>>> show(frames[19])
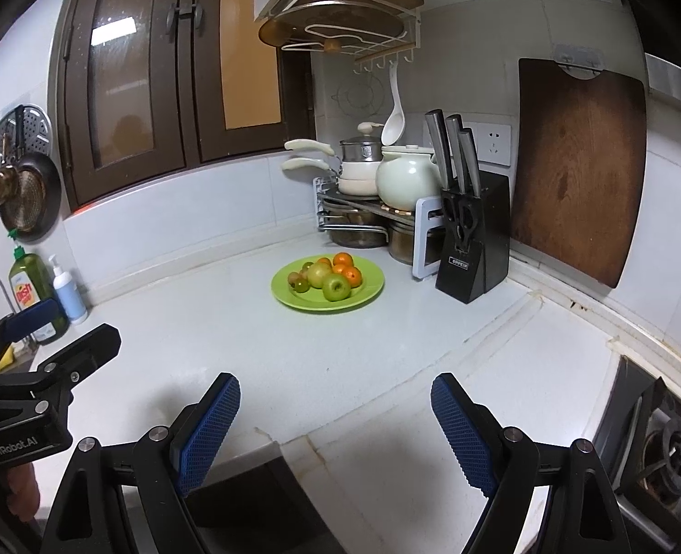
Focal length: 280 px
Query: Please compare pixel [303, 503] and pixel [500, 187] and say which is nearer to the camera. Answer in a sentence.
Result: Looking at pixel [303, 503] and pixel [500, 187], what sits nearer the lens is pixel [303, 503].
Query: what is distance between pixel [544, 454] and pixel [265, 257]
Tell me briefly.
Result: Measured point to point, pixel [544, 454] and pixel [265, 257] are 71.0cm apart.
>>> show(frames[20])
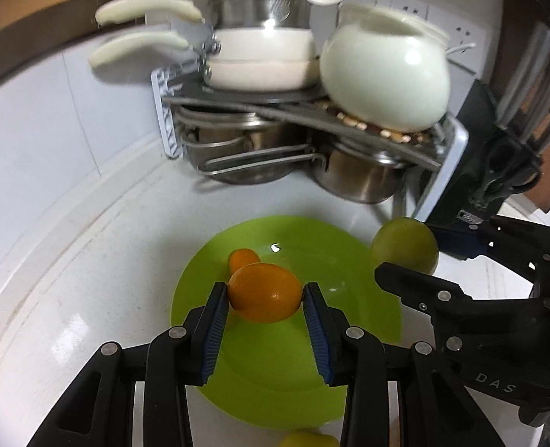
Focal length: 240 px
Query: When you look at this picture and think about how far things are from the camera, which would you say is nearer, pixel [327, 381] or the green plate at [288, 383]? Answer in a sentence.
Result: Looking at pixel [327, 381] and the green plate at [288, 383], the camera sits closer to pixel [327, 381].
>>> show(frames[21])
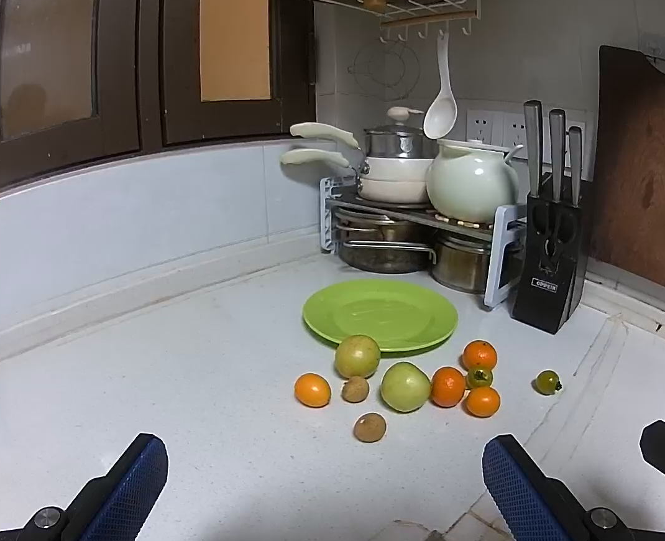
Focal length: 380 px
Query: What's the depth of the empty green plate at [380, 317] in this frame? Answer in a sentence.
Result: The camera sees the empty green plate at [380, 317] at a depth of 56.1cm.
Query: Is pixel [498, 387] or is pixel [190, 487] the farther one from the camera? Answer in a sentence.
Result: Ranking pixel [498, 387] and pixel [190, 487] by depth, the farther comes out as pixel [498, 387].
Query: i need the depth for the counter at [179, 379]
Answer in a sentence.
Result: In camera coordinates, the counter at [179, 379] has a depth of 41.7cm.
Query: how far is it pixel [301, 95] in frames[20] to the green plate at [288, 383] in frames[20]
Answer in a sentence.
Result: The Euclidean distance from pixel [301, 95] in frames[20] to the green plate at [288, 383] in frames[20] measures 30.7cm.
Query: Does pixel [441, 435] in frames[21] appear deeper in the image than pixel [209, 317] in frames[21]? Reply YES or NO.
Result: NO
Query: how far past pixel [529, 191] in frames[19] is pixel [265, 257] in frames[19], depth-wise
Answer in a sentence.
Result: The range offset of pixel [265, 257] in frames[19] beyond pixel [529, 191] in frames[19] is 26.1cm.
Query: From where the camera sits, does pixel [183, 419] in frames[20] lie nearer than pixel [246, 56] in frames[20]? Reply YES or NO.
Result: YES
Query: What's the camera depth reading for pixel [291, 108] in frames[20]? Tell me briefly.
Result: The depth at pixel [291, 108] in frames[20] is 24.8cm.
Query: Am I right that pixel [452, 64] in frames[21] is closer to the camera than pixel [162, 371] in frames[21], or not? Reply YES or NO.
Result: NO
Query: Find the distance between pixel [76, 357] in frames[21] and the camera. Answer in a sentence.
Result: The distance from the camera to pixel [76, 357] in frames[21] is 45.4cm.
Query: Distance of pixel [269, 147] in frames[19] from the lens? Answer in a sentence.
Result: Seen from the camera, pixel [269, 147] in frames[19] lies at a depth of 76.0cm.
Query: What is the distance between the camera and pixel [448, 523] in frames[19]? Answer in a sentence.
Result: The estimated depth of pixel [448, 523] in frames[19] from the camera is 17.2cm.
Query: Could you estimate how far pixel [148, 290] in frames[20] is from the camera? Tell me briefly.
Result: The depth at pixel [148, 290] in frames[20] is 22.3cm.
